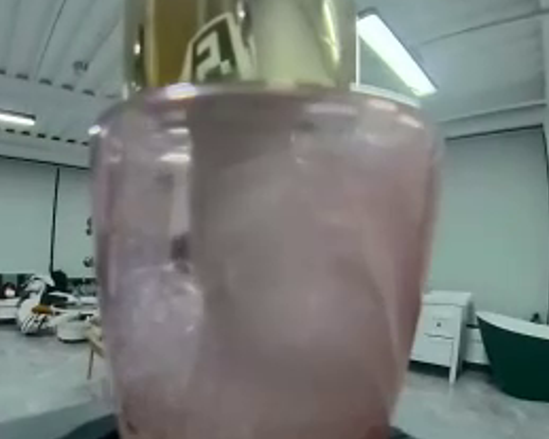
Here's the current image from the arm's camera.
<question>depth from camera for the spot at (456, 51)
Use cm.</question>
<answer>235.6 cm</answer>
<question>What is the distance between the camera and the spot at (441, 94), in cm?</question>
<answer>308.1 cm</answer>
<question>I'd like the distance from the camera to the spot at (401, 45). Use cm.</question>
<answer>193.2 cm</answer>
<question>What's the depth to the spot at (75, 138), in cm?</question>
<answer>441.9 cm</answer>
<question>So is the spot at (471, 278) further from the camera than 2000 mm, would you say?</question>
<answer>yes</answer>
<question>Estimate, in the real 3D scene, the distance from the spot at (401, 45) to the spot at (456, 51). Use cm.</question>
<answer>83.8 cm</answer>
